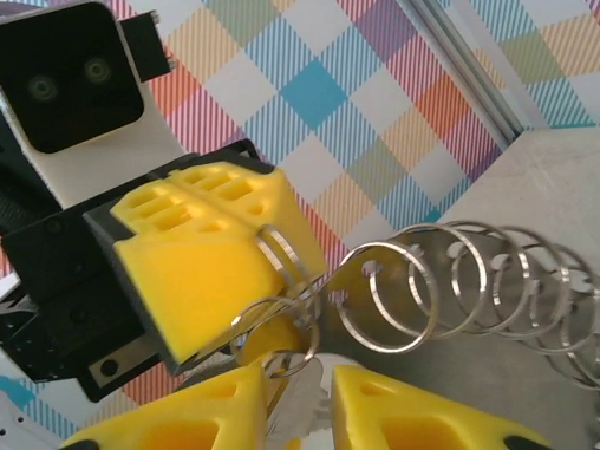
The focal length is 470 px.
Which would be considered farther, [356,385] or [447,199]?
[447,199]

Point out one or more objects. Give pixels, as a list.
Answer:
- keyring (484,284)

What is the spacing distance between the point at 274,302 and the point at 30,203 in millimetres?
161

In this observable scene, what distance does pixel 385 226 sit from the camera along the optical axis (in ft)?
2.778

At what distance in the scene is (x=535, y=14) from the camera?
0.652 m

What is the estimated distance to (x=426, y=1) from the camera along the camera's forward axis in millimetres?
780

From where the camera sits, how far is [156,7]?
687 mm

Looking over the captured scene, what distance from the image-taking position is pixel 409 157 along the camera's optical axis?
84.1 cm

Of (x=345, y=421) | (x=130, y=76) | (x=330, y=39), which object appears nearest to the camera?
(x=345, y=421)

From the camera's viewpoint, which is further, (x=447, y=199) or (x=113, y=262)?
(x=447, y=199)

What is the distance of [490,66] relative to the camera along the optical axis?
804 millimetres

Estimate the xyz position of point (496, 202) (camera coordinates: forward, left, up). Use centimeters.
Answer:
(71.9, -30.3, 3.5)

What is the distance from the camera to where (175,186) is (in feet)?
0.451

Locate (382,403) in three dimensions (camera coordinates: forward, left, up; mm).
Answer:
(75, -13, -28)

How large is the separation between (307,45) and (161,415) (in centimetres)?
76.1

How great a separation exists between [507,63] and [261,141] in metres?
0.427

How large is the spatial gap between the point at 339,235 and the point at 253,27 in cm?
37.5

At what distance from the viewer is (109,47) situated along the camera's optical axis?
0.149m
